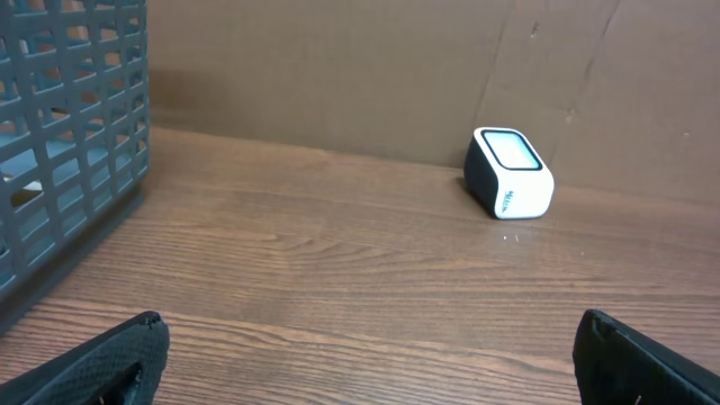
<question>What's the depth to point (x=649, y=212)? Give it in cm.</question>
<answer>It's roughly 57.5 centimeters from the lens.</answer>
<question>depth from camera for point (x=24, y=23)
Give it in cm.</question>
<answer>Approximately 20.8 centimeters.</answer>
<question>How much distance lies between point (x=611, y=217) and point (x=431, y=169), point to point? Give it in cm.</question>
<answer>Best guess: 27.7 centimeters.</answer>
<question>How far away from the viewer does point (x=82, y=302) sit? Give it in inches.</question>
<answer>About 11.4 inches from the camera.</answer>
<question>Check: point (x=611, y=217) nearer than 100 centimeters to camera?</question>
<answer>Yes.</answer>
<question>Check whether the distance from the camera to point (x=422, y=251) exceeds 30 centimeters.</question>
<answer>Yes.</answer>
